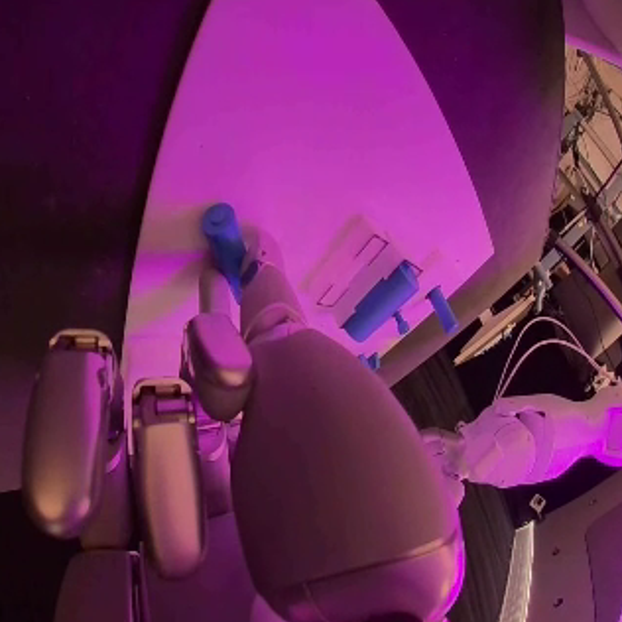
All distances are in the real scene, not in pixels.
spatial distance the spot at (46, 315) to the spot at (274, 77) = 5.3 inches
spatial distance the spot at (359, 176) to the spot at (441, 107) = 2.3 inches
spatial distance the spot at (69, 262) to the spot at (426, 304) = 13.3 inches
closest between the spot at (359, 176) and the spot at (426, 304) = the spot at (359, 176)
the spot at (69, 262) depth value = 3.2 inches
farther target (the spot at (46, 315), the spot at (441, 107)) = the spot at (441, 107)
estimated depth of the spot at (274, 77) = 3.1 inches
